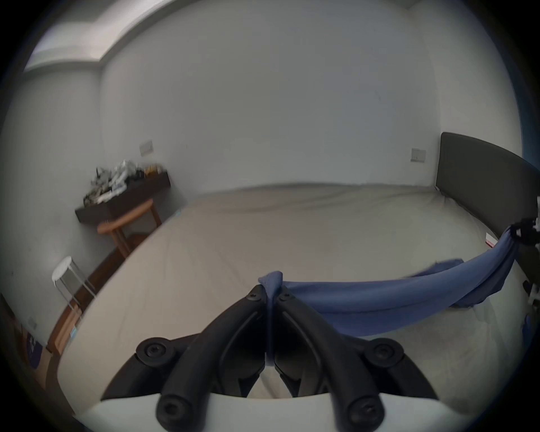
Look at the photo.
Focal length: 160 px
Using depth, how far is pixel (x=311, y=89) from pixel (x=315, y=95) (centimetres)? 4.7 centimetres
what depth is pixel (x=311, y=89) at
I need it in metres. 0.756 metres
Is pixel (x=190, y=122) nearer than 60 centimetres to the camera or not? no
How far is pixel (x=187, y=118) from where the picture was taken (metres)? 0.899 metres
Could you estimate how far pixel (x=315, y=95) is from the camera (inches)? 30.4 inches
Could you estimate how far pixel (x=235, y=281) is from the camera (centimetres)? 42.4 centimetres
